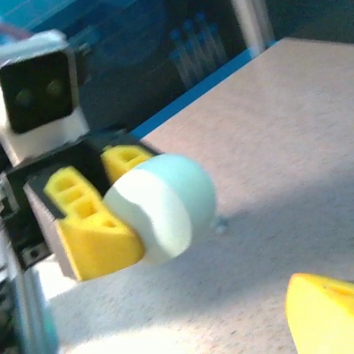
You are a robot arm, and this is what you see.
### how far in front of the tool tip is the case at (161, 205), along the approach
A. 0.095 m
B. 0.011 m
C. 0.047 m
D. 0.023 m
C

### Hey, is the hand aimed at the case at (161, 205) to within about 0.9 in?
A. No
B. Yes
B

